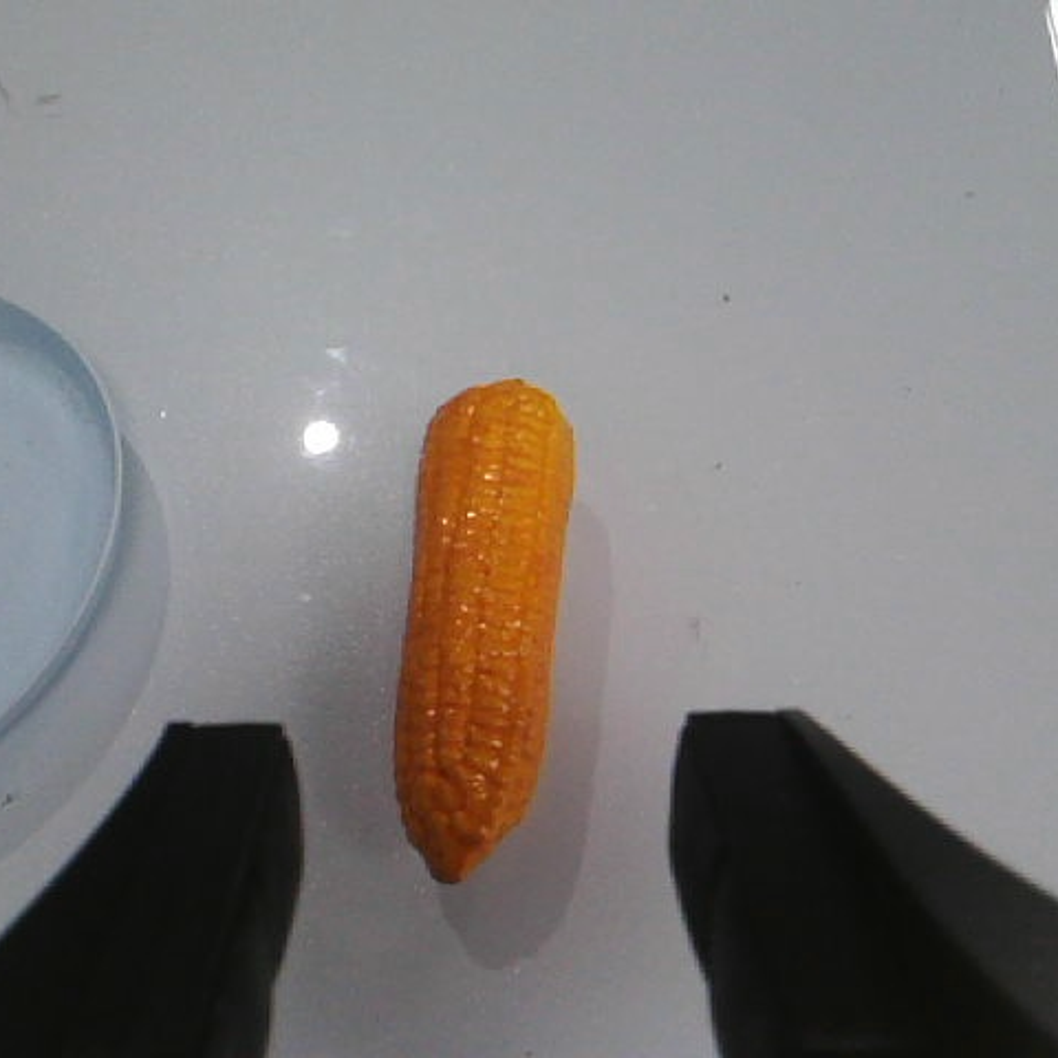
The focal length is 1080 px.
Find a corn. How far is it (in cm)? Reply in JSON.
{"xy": [499, 446], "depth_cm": 29.4}
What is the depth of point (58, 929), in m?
0.082
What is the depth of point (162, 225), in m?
0.403
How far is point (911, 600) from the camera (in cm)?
31.2
